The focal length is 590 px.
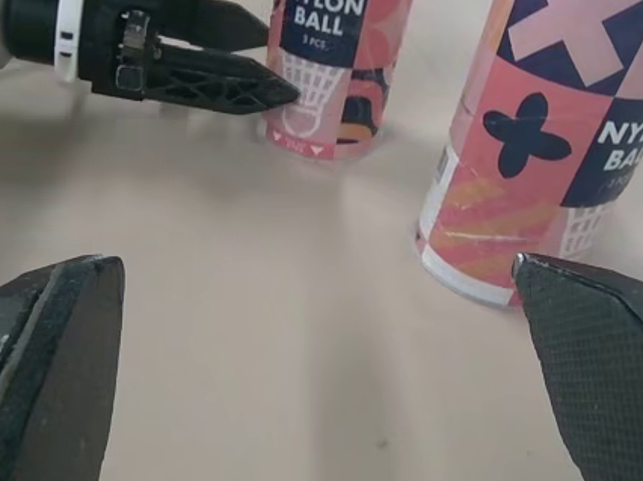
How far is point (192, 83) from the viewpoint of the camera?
0.28 metres

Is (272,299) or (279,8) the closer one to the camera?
(272,299)

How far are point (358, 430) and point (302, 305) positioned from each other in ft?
0.18

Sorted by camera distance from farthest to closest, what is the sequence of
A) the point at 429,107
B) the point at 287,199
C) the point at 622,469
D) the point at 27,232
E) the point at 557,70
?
the point at 429,107 → the point at 287,199 → the point at 27,232 → the point at 557,70 → the point at 622,469

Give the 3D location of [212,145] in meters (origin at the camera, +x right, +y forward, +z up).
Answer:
(-0.057, 0.302, 0.050)

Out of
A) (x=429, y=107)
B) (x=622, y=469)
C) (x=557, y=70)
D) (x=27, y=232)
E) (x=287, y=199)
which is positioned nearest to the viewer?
(x=622, y=469)

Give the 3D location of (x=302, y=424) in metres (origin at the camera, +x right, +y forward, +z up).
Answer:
(-0.006, 0.185, -0.057)

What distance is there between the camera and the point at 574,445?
90mm

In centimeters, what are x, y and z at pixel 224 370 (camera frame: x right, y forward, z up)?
(-3.3, 19.4, -4.3)

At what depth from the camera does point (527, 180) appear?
0.683 ft

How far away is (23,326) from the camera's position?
0.217ft

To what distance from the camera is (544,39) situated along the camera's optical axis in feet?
0.61

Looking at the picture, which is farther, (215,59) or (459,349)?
(215,59)

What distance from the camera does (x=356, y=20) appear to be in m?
0.26

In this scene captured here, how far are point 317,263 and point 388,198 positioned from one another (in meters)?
0.07

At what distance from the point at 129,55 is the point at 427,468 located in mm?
211

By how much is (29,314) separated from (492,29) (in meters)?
0.18

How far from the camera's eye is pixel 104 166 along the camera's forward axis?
0.27 m

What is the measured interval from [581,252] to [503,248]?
0.03 metres

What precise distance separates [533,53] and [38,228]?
195 mm

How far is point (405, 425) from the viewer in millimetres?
191

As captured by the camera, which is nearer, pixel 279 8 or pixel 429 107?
pixel 279 8

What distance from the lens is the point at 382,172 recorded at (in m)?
0.31
